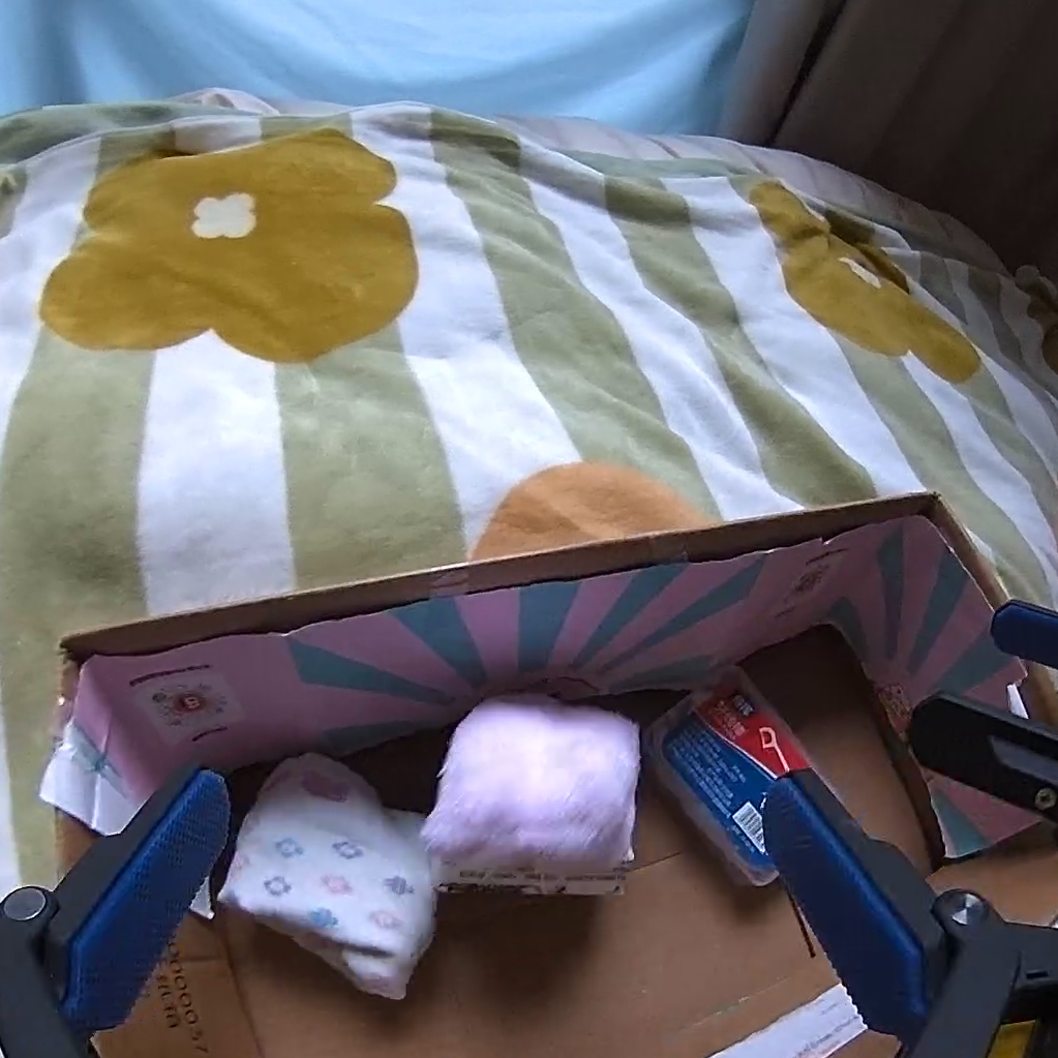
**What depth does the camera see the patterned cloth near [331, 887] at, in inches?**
around 6.9 in

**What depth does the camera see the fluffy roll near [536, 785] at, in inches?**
around 7.0 in

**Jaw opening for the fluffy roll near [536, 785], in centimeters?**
around 6.1 cm

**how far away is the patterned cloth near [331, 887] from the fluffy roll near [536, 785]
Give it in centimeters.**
around 7.1 cm

